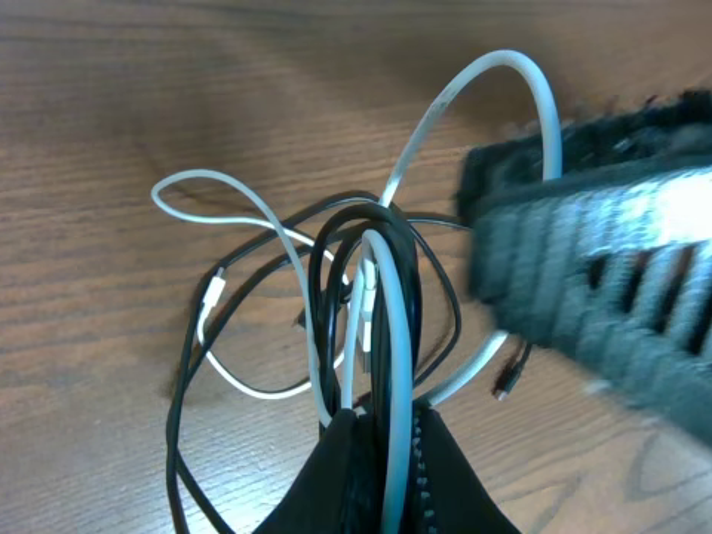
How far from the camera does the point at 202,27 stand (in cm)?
32.1

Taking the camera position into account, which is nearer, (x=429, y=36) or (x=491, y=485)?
(x=491, y=485)

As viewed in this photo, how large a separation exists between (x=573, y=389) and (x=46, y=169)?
1.266 ft

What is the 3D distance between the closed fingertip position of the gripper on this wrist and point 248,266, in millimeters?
228

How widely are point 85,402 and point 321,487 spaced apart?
25.6 cm

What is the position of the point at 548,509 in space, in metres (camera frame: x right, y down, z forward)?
(0.143, 0.180, 0.346)

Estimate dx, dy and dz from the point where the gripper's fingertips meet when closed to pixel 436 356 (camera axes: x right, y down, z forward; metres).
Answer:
(0.052, 0.029, 0.241)

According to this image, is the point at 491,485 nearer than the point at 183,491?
No

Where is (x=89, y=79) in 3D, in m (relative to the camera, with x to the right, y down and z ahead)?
(-0.158, -0.112, 0.297)

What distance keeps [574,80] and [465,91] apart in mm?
115

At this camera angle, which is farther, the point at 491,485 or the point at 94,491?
the point at 491,485

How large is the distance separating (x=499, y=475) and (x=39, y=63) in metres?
0.395

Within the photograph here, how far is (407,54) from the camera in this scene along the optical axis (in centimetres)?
36.3

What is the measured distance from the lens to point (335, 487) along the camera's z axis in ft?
0.216

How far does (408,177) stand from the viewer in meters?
0.348

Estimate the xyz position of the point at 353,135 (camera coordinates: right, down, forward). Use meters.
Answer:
(-0.001, -0.093, 0.341)

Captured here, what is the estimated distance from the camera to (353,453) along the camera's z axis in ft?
0.253

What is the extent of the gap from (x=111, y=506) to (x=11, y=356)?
0.097 metres

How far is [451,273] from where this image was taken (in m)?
0.349

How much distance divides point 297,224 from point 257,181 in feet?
0.123

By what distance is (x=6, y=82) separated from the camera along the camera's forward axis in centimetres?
28.4

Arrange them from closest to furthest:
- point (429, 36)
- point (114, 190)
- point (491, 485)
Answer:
point (114, 190) < point (491, 485) < point (429, 36)

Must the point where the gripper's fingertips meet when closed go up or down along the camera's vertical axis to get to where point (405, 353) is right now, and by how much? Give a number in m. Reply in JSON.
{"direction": "up", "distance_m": 0.018}

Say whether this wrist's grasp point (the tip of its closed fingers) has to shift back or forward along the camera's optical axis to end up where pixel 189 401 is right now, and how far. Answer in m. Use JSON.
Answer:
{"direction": "forward", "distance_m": 0.193}

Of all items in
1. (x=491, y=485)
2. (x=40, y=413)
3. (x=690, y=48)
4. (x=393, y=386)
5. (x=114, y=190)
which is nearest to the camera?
(x=393, y=386)

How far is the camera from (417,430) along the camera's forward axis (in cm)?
8.4

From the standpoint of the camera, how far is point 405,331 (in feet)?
0.302
